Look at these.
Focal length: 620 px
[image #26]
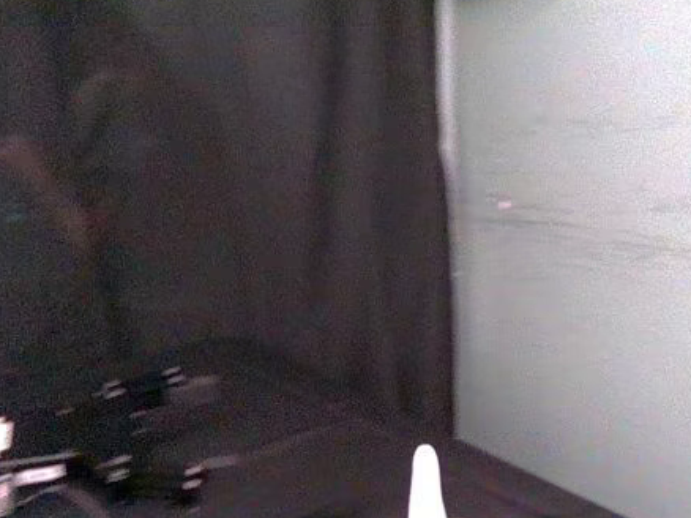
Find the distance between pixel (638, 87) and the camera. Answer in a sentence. The estimated depth of pixel (638, 87) from the camera is 69.2 centimetres.
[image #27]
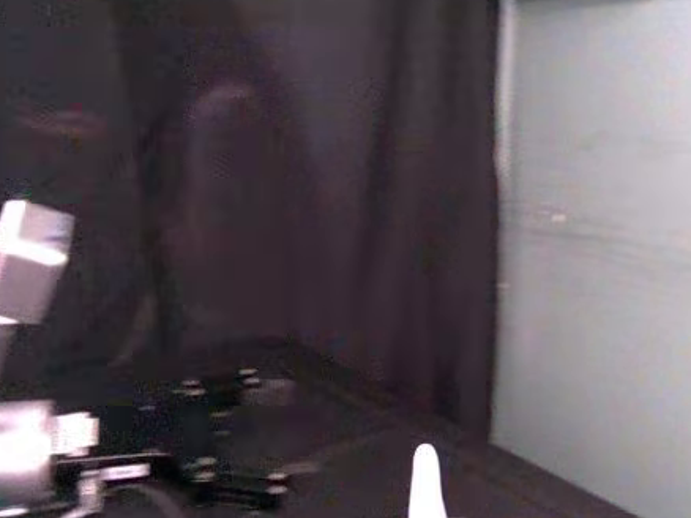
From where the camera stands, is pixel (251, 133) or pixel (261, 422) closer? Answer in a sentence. Pixel (251, 133) and pixel (261, 422) differ in depth, and the closer of them is pixel (261, 422).
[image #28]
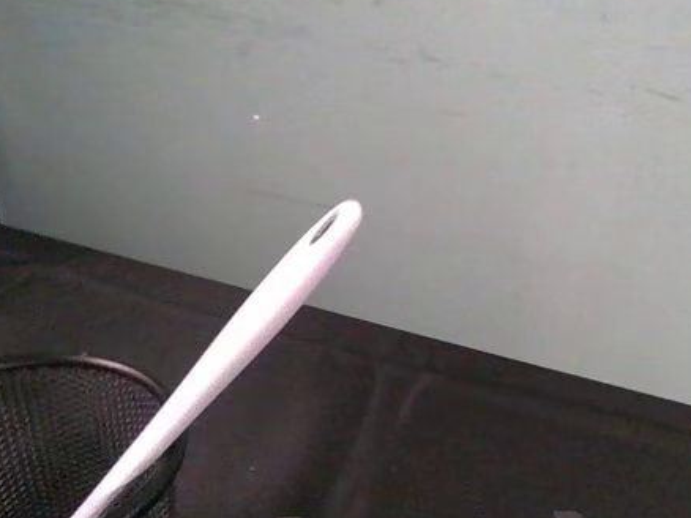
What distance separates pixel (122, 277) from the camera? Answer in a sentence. The z-distance from the camera to pixel (122, 277) is 45.2 centimetres.
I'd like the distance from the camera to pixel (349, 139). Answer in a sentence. The z-distance from the camera to pixel (349, 139) is 71.2 centimetres.
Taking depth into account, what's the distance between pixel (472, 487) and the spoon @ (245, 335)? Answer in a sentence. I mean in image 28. Measured point to point, pixel (472, 487) and the spoon @ (245, 335) are 19.4 centimetres apart.
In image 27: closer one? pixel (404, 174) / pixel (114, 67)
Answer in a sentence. Between pixel (404, 174) and pixel (114, 67), the one more in the foreground is pixel (114, 67).
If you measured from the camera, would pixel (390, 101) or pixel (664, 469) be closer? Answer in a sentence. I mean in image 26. When pixel (390, 101) and pixel (664, 469) are compared by distance to the camera, the closer is pixel (664, 469).
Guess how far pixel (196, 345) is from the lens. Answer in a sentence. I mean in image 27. Pixel (196, 345) sits 86.6 centimetres from the camera.
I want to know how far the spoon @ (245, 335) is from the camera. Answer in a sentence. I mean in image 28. The camera is separated from the spoon @ (245, 335) by 16.8 centimetres.
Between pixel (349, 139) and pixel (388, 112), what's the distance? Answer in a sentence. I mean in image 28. The distance of pixel (349, 139) from pixel (388, 112) is about 5.6 centimetres.
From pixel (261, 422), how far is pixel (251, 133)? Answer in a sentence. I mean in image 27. In the real scene, pixel (261, 422) and pixel (251, 133) are separated by 37.9 centimetres, point to point.
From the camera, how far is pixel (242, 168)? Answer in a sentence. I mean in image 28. Measured from the camera, pixel (242, 168) is 77.4 centimetres away.
